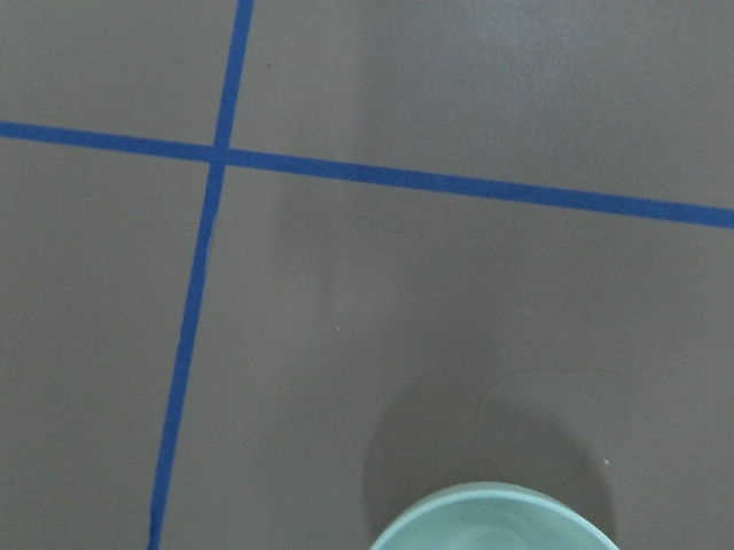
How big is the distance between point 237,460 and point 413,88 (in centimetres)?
23.8

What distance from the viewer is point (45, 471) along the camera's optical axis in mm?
327

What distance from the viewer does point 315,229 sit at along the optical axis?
307mm

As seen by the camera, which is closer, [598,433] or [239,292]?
[598,433]

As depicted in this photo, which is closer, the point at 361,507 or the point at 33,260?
the point at 361,507

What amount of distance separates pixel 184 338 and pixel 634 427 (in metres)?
0.258

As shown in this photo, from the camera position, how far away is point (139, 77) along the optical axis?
324 mm

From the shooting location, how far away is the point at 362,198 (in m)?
0.304

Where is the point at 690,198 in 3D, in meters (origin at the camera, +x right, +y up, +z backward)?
(0.172, 0.039, -0.280)

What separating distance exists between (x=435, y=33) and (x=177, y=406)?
264 millimetres

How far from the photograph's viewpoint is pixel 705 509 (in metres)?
0.275

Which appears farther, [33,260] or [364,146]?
[33,260]

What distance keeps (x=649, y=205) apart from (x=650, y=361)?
0.083 m

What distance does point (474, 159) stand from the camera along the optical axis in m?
0.296

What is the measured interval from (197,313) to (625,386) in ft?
0.800

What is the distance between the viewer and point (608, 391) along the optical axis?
0.283 m

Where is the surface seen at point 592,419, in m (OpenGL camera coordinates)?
(0.121, -0.079, -0.284)

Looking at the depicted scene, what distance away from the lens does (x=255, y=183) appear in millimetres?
313

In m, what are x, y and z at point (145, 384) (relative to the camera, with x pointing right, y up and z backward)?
(-0.134, -0.067, -0.319)

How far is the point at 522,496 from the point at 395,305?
4.59 inches

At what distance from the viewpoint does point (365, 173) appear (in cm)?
30.4
